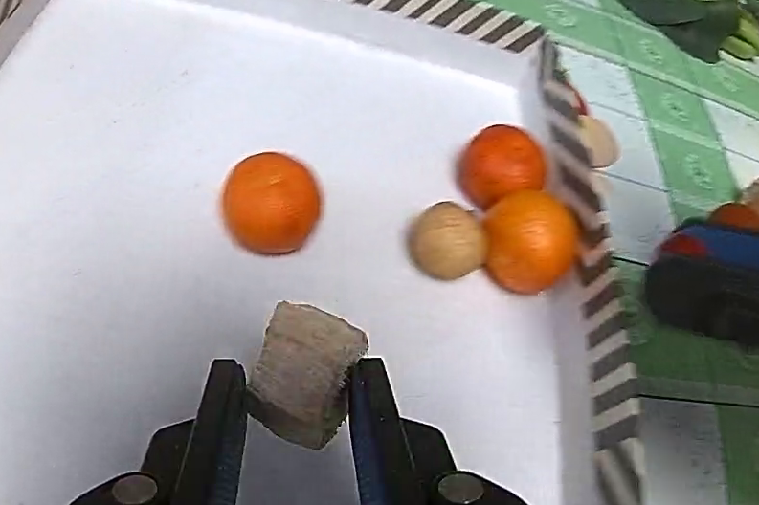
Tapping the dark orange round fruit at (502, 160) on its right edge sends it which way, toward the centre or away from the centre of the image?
toward the centre

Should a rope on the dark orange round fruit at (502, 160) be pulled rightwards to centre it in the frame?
no

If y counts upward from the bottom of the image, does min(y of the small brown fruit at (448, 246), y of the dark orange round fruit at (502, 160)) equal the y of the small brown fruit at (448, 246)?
yes

